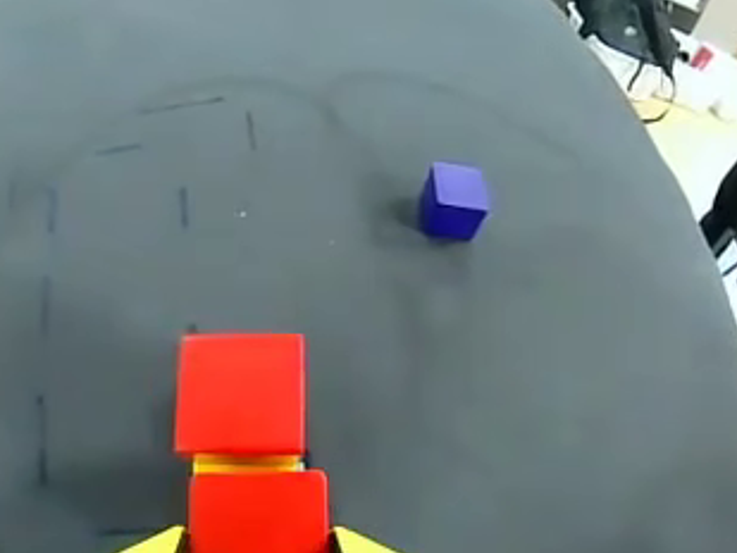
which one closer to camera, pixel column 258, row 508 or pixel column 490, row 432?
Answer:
Between pixel column 490, row 432 and pixel column 258, row 508, the nearer to the camera turns out to be pixel column 258, row 508.
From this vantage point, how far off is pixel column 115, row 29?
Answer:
Pixel column 115, row 29 appears at a camera distance of 36.0 cm.
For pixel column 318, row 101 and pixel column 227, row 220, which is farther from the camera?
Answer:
In terms of distance to the camera, between pixel column 318, row 101 and pixel column 227, row 220 the larger belongs to pixel column 318, row 101.
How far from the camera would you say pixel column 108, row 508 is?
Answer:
From where the picture was taken, pixel column 108, row 508 is about 19.2 cm away.
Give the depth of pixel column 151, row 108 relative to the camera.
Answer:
The image puts pixel column 151, row 108 at a depth of 31.4 cm.
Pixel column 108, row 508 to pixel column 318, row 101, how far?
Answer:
Pixel column 108, row 508 and pixel column 318, row 101 are 28.5 cm apart.
